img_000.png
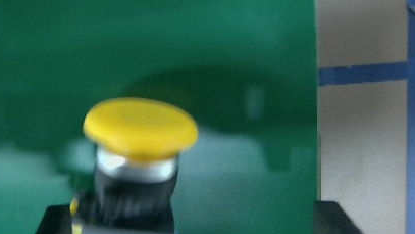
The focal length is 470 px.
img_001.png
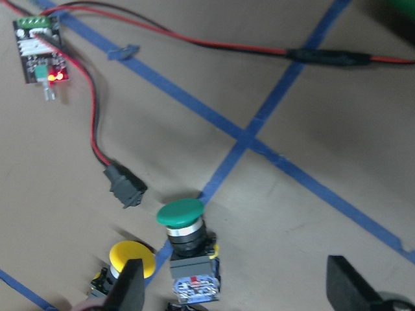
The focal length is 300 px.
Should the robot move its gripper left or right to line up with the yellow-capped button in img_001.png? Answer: left
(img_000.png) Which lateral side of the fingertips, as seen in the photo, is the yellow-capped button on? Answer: left
